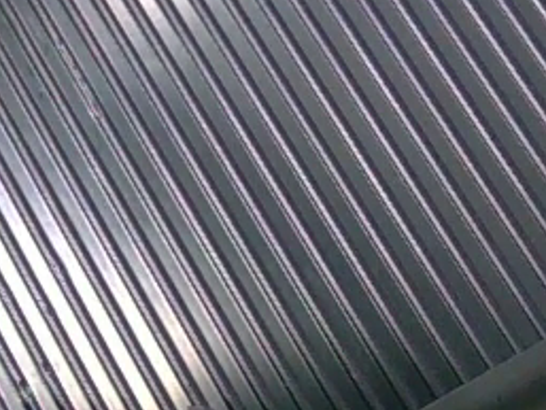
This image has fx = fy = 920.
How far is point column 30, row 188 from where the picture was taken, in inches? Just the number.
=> 6.2
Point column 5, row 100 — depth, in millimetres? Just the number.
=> 162
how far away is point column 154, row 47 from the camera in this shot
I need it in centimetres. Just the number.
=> 16.7
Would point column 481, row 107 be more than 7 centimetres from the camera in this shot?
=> Yes.
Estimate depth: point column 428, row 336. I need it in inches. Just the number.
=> 6.2
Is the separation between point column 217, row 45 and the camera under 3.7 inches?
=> No.
